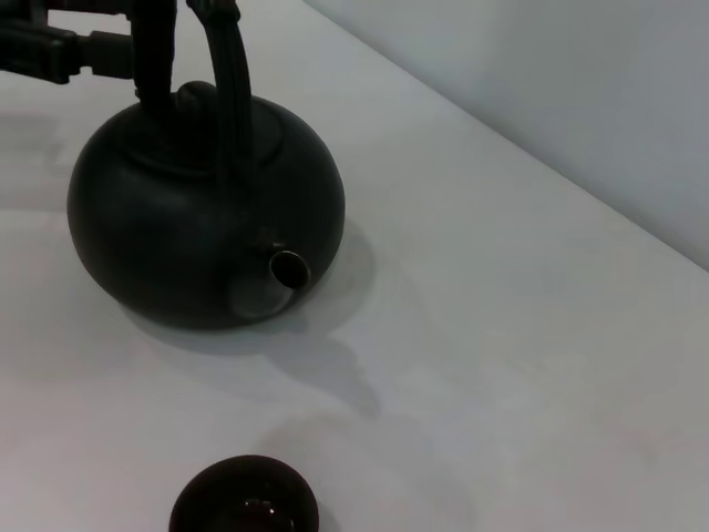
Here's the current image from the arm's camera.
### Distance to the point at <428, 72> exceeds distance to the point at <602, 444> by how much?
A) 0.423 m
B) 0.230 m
B

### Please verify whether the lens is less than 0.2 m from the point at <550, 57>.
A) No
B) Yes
A

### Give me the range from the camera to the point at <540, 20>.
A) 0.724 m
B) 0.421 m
B

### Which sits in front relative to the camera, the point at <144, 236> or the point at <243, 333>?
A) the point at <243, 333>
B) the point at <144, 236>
B

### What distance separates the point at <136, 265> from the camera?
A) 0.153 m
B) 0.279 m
B

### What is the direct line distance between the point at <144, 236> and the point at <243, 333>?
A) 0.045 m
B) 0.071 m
B

